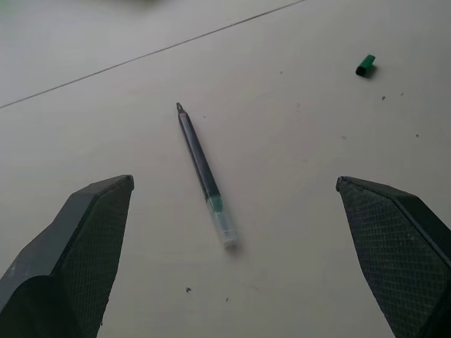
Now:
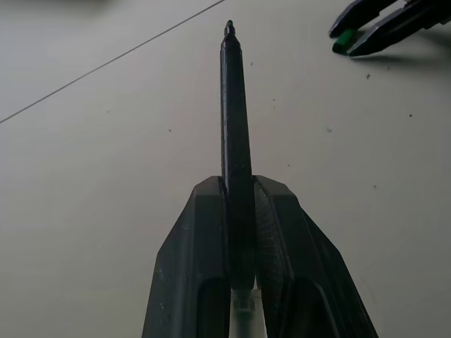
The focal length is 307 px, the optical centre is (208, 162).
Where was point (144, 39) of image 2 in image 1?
[188, 39]
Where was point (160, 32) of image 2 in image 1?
[203, 35]
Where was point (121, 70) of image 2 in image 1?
[165, 61]
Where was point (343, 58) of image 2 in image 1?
[364, 80]
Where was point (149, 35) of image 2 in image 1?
[193, 36]
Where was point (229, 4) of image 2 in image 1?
[266, 20]
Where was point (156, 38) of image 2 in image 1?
[198, 39]
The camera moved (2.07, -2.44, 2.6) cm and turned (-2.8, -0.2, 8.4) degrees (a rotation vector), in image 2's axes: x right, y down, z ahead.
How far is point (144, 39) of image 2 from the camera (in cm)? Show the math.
Match in image 1: (188, 39)
Lens distortion: small
With the camera's turn undone = (188, 39) rotated by (2.8, 0.2, -8.4) degrees = (169, 26)
Shift in x = 169 - 144 = 25 px
Pixels from centre = 169 - 208 = -39 px
Depth = (focal length · move right - pixels from centre · move ahead) / shift = (307 · 2.07 - (-39) · 2.6) / 25 = (635.49 - (-101.4)) / 25 = 736.89 / 25 = 29.5 cm
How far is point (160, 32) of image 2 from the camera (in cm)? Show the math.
Match in image 1: (203, 35)
Lens distortion: small
With the camera's turn undone = (203, 35) rotated by (2.8, 0.2, -8.4) degrees = (184, 19)
Shift in x = 184 - 160 = 24 px
Pixels from centre = 184 - 208 = -24 px
Depth = (focal length · move right - pixels from centre · move ahead) / shift = (307 · 2.07 - (-24) · 2.6) / 24 = (635.49 - (-62.4)) / 24 = 697.89 / 24 = 29.1 cm
